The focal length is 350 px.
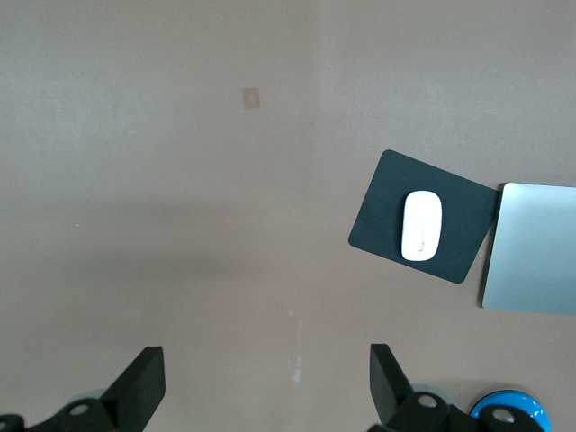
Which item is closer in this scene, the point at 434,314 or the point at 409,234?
the point at 409,234

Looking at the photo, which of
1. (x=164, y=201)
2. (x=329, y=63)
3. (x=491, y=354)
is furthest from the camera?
(x=491, y=354)

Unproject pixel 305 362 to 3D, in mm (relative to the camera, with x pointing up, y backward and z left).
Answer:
(-248, -607, -26)

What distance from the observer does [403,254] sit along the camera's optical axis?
1.817 feet

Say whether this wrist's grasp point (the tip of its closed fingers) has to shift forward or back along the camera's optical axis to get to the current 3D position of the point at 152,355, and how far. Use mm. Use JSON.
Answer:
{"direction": "back", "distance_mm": 24}

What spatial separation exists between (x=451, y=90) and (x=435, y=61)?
0.049 meters

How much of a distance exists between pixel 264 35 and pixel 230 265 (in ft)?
1.172

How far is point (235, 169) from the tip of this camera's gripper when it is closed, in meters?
0.413

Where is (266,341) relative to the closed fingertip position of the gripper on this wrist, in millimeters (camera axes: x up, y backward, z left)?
(-147, -436, 31)

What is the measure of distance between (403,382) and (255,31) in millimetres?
519

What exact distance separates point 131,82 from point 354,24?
1.119 feet

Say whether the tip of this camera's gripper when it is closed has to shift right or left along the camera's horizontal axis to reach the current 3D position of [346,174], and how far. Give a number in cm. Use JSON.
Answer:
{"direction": "right", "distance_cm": 9.6}

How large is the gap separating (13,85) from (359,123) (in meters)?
0.528

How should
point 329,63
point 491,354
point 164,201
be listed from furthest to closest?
point 491,354
point 164,201
point 329,63

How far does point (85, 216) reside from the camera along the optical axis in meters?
0.562

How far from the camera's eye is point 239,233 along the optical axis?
0.565 m

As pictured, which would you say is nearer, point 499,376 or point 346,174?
point 346,174

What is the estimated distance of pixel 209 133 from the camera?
53.5cm

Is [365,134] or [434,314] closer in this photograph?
[365,134]

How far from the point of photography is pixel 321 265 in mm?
573

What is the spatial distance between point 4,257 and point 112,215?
0.202m

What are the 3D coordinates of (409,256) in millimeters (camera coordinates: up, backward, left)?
(-59, -554, -188)

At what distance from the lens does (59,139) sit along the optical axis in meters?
0.540

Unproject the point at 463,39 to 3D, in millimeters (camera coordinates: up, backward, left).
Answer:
(265, -506, -252)

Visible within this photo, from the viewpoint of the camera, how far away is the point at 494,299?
57.4 cm

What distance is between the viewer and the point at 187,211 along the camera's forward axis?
1.833 ft

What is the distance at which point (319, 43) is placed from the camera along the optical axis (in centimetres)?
50.9
